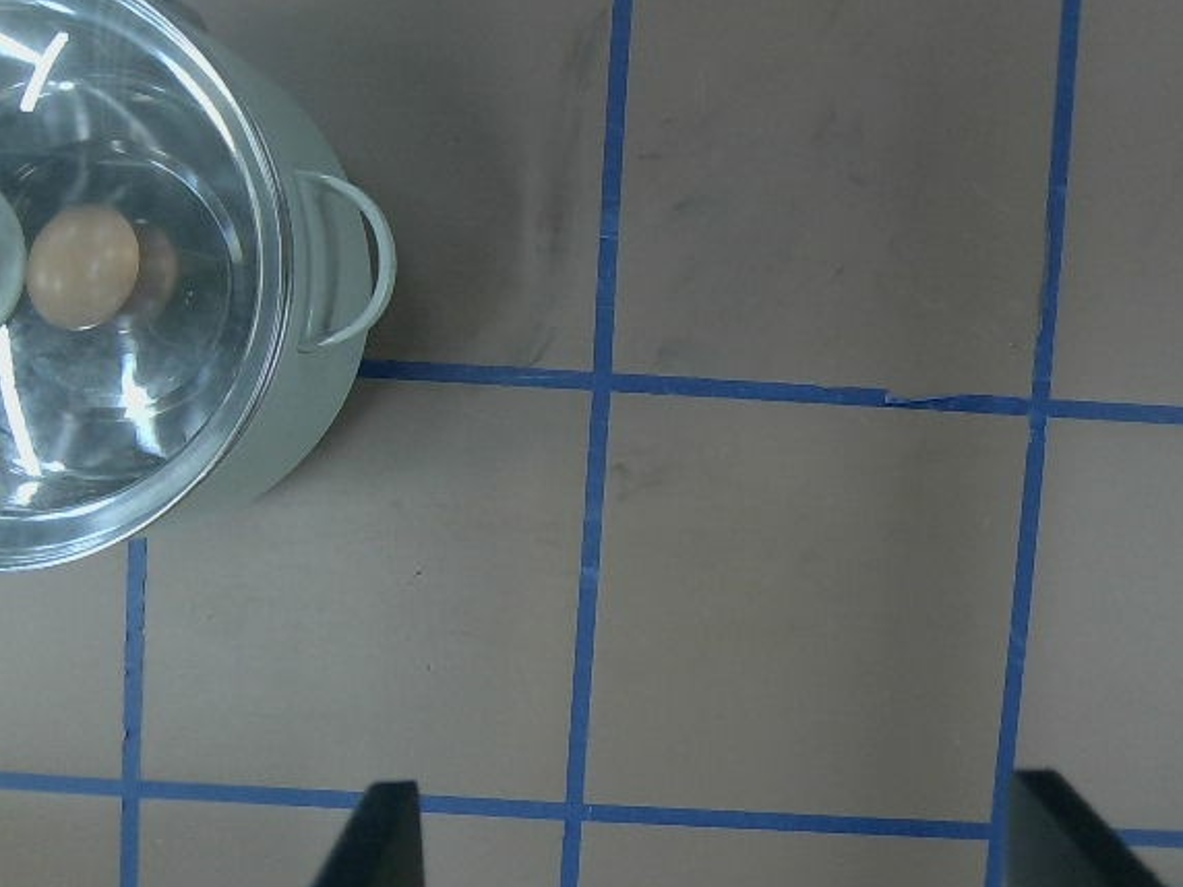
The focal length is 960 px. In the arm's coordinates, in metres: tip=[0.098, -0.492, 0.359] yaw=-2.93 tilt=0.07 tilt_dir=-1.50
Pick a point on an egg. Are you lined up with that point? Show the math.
Egg: at (83, 261)
Where the gripper would land: (651, 536)
Gap right in the image ≈ -0.257 m
Gap up in the image ≈ 0.139 m
Image right, in the arm's axes = (cos(yaw), sin(yaw)) = (cos(-2.93), sin(-2.93)) = (-0.978, -0.210)
Image up, in the arm's axes = (-sin(yaw), cos(yaw)) = (0.210, -0.978)
Move = gap right × image right + gap up × image up = -0.257 × (-0.978, -0.210) + 0.139 × (0.210, -0.978) = (0.281, -0.082) m
Target = tip + move = (0.098, -0.492) + (0.281, -0.082) = (0.379, -0.574) m
Length of the move = √(0.281² + (-0.082)²) = 0.293 m
Lined up (within 0.02 m)? 0.293 ≥ 0.02, so no
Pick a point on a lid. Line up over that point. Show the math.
Lid: at (129, 230)
Where the gripper would land: (651, 536)
Gap right in the image ≈ -0.242 m
Gap up in the image ≈ 0.155 m
Image right, in the arm's axes = (cos(yaw), sin(yaw)) = (cos(-2.93), sin(-2.93)) = (-0.978, -0.210)
Image up, in the arm's axes = (-sin(yaw), cos(yaw)) = (0.210, -0.978)
Move = gap right × image right + gap up × image up = -0.242 × (-0.978, -0.210) + 0.155 × (0.210, -0.978) = (0.269, -0.101) m
Target = tip + move = (0.098, -0.492) + (0.269, -0.101) = (0.367, -0.593) m
Length of the move = √(0.269² + (-0.101)²) = 0.287 m
Lined up before the move (within 0.02 m)? 0.287 ≥ 0.02, so no
